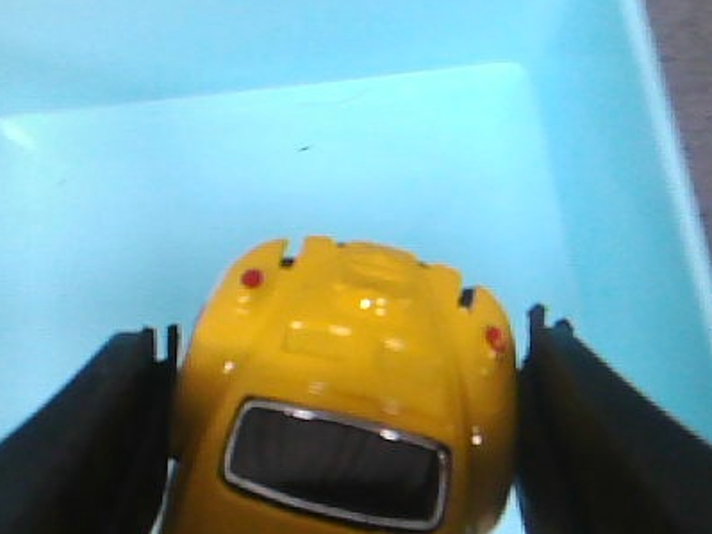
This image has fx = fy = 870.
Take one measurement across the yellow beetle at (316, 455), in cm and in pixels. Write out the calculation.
True size: about 4.2 cm
Edge pixels: (175, 436), (509, 482)
Size in pixels = sqrt((509 - 175)^2 + (482 - 436)^2) = 337 px
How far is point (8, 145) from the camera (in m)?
0.352
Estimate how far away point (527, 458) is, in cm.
11.3
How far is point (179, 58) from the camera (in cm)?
32.0
